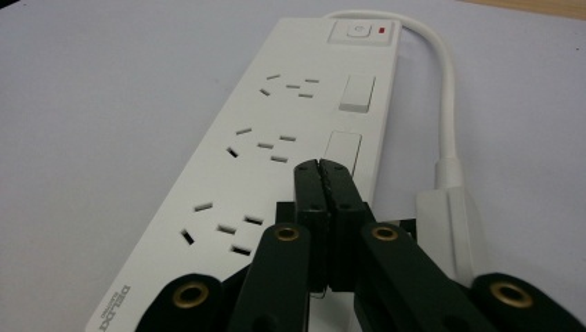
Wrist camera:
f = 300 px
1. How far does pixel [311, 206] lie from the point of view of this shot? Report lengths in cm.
Roughly 7.7 centimetres
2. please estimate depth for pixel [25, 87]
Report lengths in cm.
Roughly 25.2 centimetres
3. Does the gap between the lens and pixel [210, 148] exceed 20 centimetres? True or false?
False
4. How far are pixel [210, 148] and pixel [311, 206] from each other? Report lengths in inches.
Roughly 3.3 inches
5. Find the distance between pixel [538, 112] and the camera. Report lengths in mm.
Roughly 163 millimetres
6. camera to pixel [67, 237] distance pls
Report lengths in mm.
Roughly 153 millimetres
